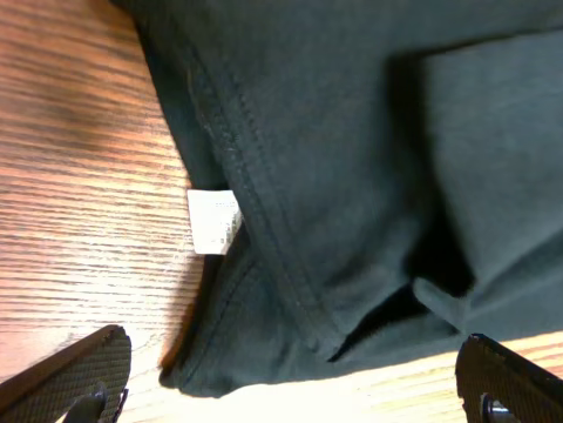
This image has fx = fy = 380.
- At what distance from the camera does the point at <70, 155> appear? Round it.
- Approximately 13 centimetres.
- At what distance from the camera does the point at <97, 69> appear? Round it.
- Approximately 12 centimetres.
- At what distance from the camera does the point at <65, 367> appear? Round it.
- Approximately 7 centimetres.
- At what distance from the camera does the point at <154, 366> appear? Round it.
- Approximately 17 centimetres.
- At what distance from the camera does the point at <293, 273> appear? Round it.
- Approximately 16 centimetres.
